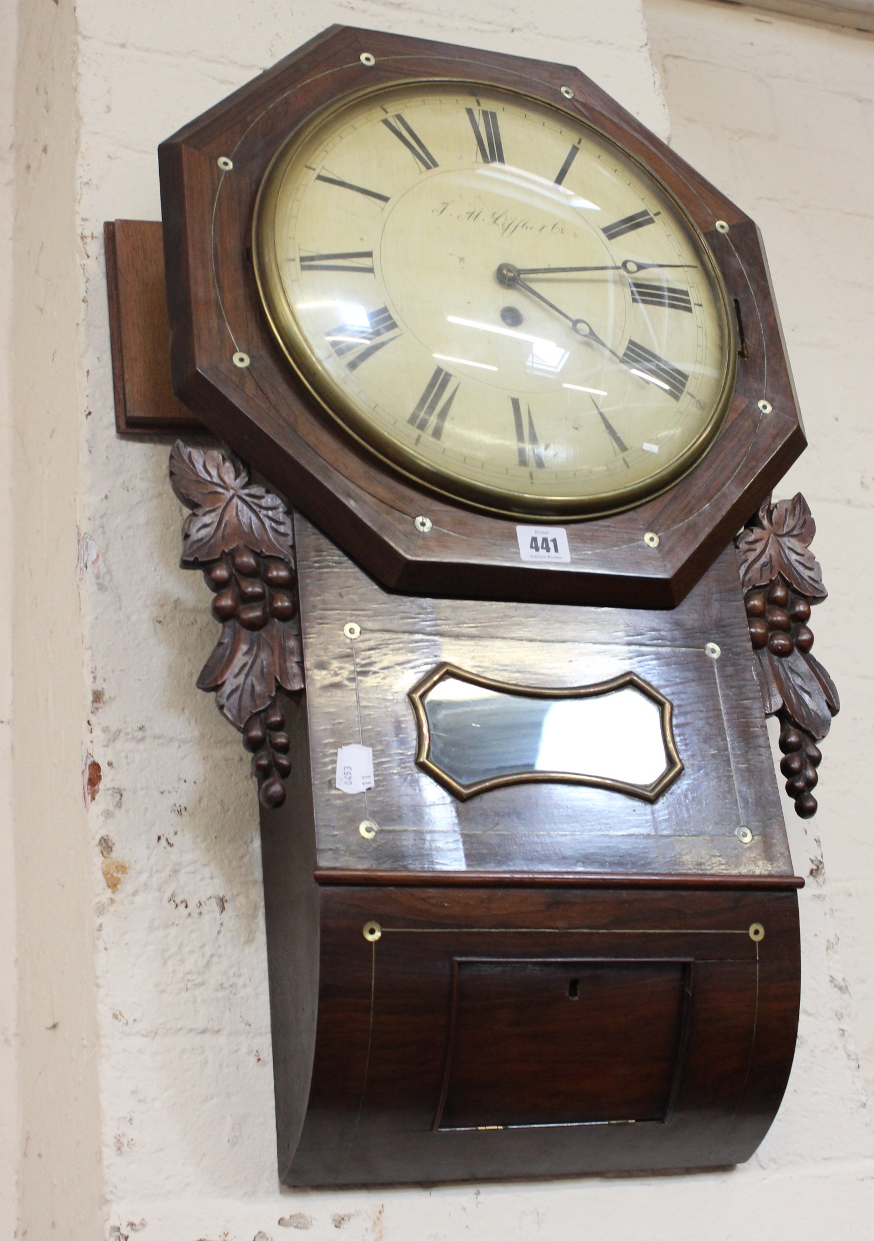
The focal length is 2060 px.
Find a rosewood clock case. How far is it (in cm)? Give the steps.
Location: (503, 879)
Edge pixels: (321, 36), (581, 1166)
Span in the image = sqrt((581 - 321)^2 + (1166 - 36)^2) = 1160 px
Actual span ≈ 66.4 cm
Depth = focal length * actual span / span in the image = 2060 * 66.4 / 1160 = 117.9 cm
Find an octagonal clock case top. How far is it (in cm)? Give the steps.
Location: (473, 323)
Edge pixels: (180, 134), (755, 502)
Span in the image = sqrt((755 - 180)^2 + (502 - 134)^2) = 683 px
Actual span ≈ 41.8 cm
Depth = focal length * actual span / span in the image = 2060 * 41.8 / 683 = 126.1 cm
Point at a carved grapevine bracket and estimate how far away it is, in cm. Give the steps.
Location: (244, 602)
Edge pixels: (215, 448), (282, 803)
Span in the image = sqrt((282 - 215)^2 + (803 - 448)^2) = 361 px
Actual span ≈ 20.5 cm
Depth = focal length * actual span / span in the image = 2060 * 20.5 / 361 = 117.0 cm
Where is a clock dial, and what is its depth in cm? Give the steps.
Location: (496, 299)
Edge pixels: (281, 154), (708, 445)
Span in the image = sqrt((708 - 281)^2 + (445 - 154)^2) = 517 px
Actual span ≈ 31.9 cm
Depth = focal length * actual span / span in the image = 2060 * 31.9 / 517 = 127.1 cm
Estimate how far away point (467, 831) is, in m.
1.144
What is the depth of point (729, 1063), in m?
1.182
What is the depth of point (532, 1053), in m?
1.144
